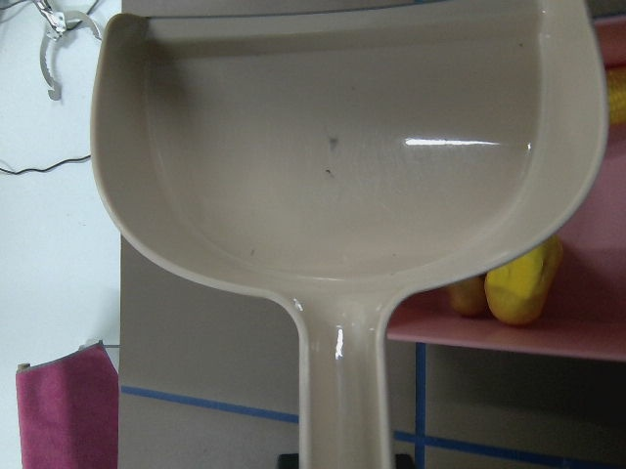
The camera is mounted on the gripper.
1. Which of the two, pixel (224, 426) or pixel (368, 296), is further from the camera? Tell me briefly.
Between pixel (224, 426) and pixel (368, 296), the greater distance from the camera belongs to pixel (224, 426).
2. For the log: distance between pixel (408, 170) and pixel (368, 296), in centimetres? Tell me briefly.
In the real scene, pixel (408, 170) and pixel (368, 296) are separated by 9cm, point to point.
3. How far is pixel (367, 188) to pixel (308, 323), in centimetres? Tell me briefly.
The estimated distance from pixel (308, 323) to pixel (367, 188) is 9cm.
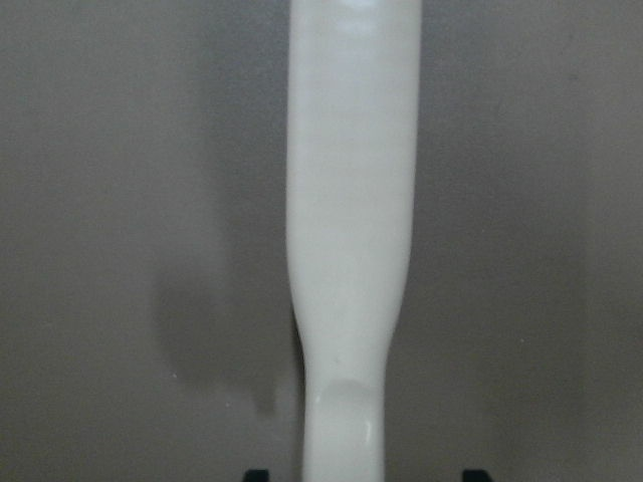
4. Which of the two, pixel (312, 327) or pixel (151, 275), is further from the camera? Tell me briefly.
Between pixel (312, 327) and pixel (151, 275), the greater distance from the camera belongs to pixel (151, 275).
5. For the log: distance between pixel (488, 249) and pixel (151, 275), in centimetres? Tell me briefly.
In the real scene, pixel (488, 249) and pixel (151, 275) are separated by 14cm, point to point.
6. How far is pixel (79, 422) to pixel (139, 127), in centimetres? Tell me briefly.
The estimated distance from pixel (139, 127) to pixel (79, 422) is 13cm.
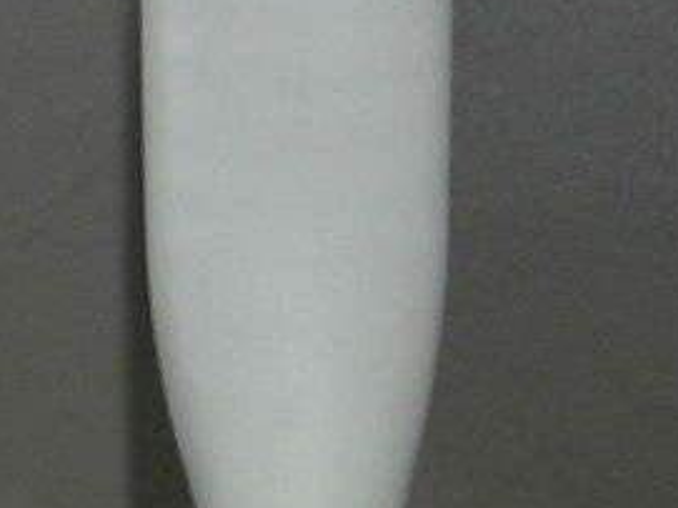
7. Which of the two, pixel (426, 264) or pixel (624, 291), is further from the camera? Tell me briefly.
Between pixel (426, 264) and pixel (624, 291), the greater distance from the camera belongs to pixel (624, 291).
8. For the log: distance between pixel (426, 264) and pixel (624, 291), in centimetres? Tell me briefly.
In the real scene, pixel (426, 264) and pixel (624, 291) are separated by 10cm, point to point.
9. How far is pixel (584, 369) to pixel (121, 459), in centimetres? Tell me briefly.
The estimated distance from pixel (121, 459) to pixel (584, 369) is 9cm.
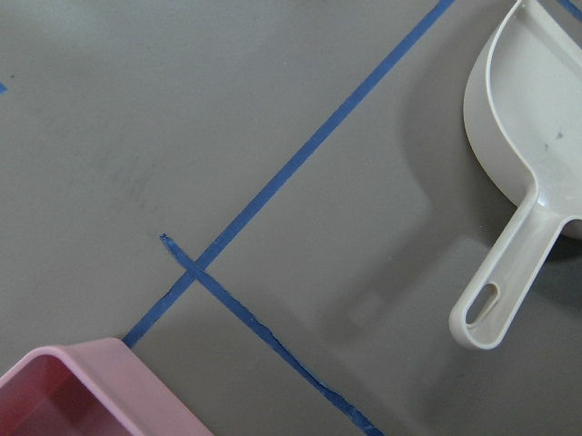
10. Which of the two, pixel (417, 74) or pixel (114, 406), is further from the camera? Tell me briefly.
Between pixel (417, 74) and pixel (114, 406), the greater distance from the camera belongs to pixel (417, 74).
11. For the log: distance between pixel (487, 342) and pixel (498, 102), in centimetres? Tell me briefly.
In the real scene, pixel (487, 342) and pixel (498, 102) are separated by 22cm, point to point.
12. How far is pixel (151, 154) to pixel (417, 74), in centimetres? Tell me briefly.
The estimated distance from pixel (417, 74) to pixel (151, 154) is 23cm.
